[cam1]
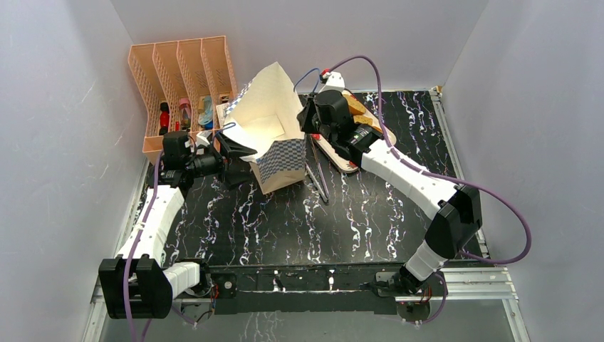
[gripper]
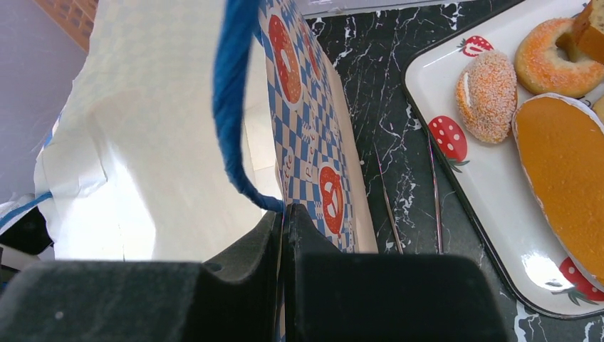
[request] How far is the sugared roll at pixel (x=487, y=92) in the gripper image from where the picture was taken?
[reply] Looks like 33.8 cm.
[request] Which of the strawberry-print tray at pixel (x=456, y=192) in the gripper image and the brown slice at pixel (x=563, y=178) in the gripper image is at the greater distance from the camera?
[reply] That's the strawberry-print tray.
